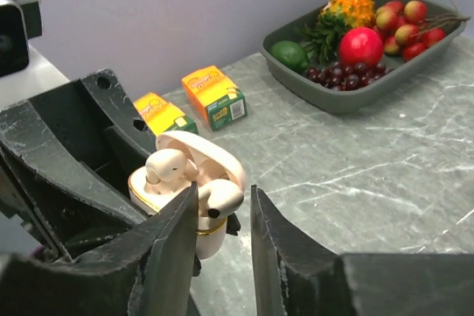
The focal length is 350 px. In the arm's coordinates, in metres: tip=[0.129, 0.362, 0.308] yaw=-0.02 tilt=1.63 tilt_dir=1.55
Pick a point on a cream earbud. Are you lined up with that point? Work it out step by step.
Cream earbud: at (222, 197)
Spot straight below the gripper: (223, 196)
Error right in the image ≈ 0.000 m
Error up in the image ≈ -0.003 m
Image right, in the arm's axes = (cos(yaw), sin(yaw)) = (cos(-0.02), sin(-0.02)) = (1.000, -0.020)
Image up, in the arm's axes = (-sin(yaw), cos(yaw)) = (0.020, 1.000)
Move = error right × image right + error up × image up = 0.000 × (1.000, -0.020) + (-0.003) × (0.020, 1.000) = (0.000, -0.003) m
Target = tip + move = (0.129, 0.362) + (0.000, -0.003) = (0.129, 0.359) m
Distance to move = √(0.000² + (-0.003)²) = 0.003 m
Lined up (within 0.02 m)? 0.003 < 0.02, so yes
